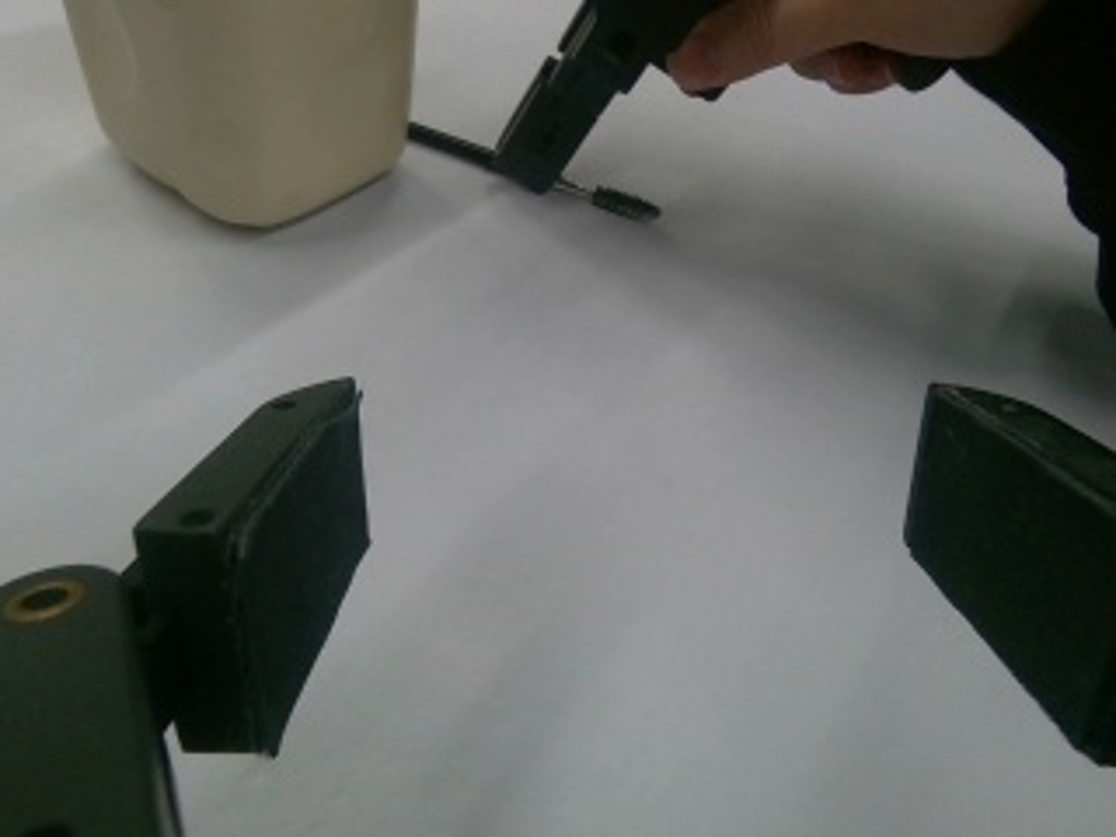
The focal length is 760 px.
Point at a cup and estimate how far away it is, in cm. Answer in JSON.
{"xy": [249, 95], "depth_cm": 20.3}
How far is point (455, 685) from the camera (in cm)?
16.8
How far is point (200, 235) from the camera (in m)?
0.239
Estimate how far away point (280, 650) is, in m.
0.077
